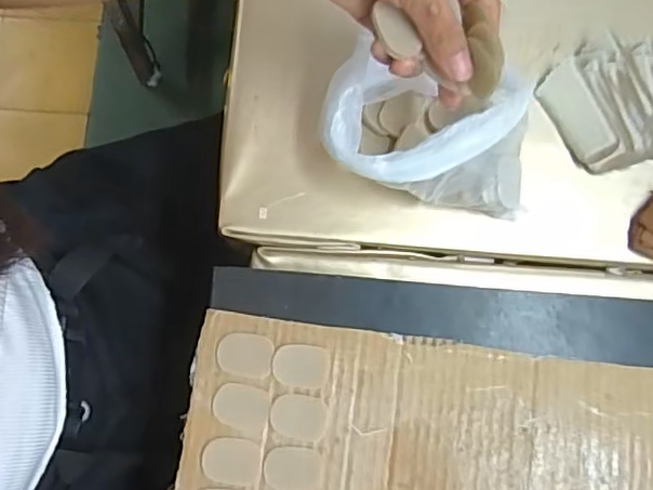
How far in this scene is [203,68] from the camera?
1.271 meters

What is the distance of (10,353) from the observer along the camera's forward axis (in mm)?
326

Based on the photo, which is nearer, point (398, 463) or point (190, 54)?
point (398, 463)

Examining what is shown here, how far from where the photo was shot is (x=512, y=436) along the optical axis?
1.264 ft

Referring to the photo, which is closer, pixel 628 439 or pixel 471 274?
pixel 628 439

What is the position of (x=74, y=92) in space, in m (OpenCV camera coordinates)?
(-0.507, -0.306, 1.236)

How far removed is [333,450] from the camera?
0.379 m

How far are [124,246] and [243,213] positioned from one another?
10.0 centimetres

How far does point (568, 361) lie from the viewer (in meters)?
0.398

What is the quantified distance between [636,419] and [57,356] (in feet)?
1.144

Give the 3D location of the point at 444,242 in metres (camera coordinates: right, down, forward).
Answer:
(0.080, -0.002, 0.436)

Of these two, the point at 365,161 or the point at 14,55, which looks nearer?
the point at 365,161

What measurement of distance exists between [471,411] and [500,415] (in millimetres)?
17

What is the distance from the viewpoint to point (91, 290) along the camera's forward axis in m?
0.430

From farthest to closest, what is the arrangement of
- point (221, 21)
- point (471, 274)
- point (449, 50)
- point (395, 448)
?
point (221, 21)
point (471, 274)
point (395, 448)
point (449, 50)

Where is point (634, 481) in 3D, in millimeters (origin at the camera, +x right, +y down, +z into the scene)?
(180, 139, 381)

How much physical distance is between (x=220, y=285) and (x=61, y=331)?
10.1cm

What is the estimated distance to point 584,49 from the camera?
44.8 cm

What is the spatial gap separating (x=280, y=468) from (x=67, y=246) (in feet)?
0.683

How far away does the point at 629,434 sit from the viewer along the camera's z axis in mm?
387

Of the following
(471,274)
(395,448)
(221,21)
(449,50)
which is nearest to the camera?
(449,50)

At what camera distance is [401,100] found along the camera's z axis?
1.403 feet

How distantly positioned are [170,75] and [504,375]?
1067mm
